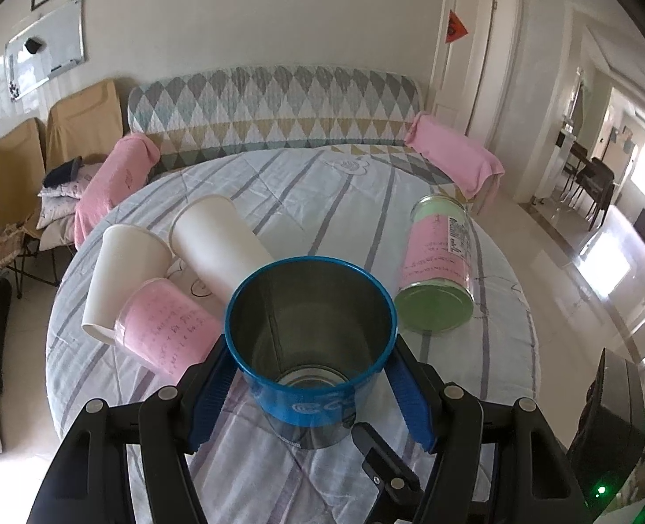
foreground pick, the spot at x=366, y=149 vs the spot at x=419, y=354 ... spot at x=419, y=354
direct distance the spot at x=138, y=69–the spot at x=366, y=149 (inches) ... 49.2
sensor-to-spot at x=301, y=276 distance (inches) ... 4.8
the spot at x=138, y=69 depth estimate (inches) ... 32.5
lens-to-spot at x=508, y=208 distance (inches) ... 73.5
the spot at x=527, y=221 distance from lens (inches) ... 69.7
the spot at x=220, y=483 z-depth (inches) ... 4.6
